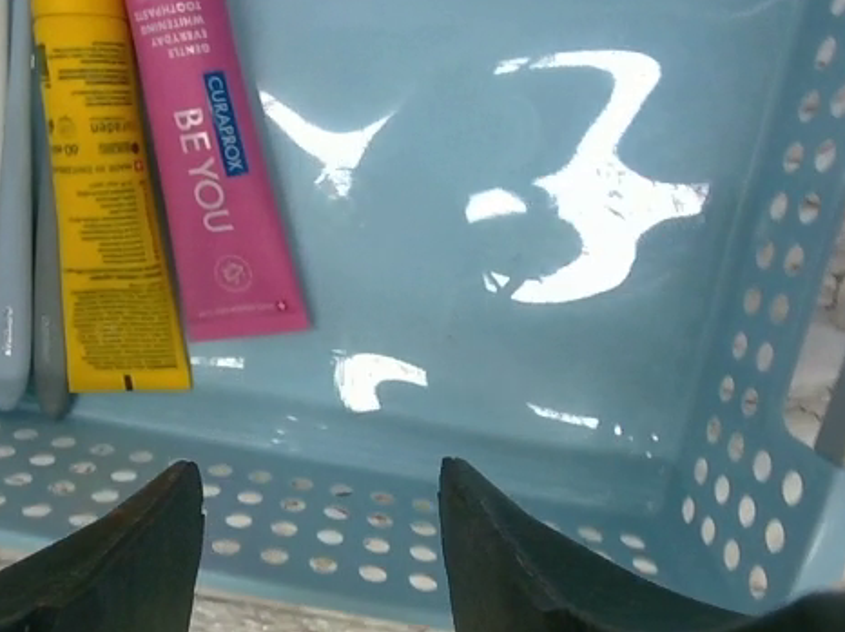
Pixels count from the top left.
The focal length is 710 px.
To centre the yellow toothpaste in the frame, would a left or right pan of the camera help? left
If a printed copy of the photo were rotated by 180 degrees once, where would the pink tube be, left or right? right
